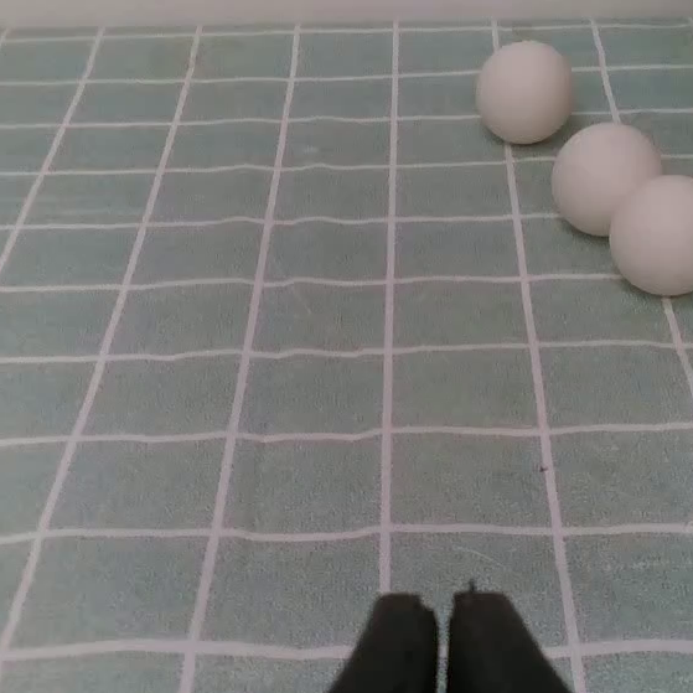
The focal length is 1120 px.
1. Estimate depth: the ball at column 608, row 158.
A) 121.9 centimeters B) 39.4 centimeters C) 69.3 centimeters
B
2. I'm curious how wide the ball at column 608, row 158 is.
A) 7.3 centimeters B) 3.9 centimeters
B
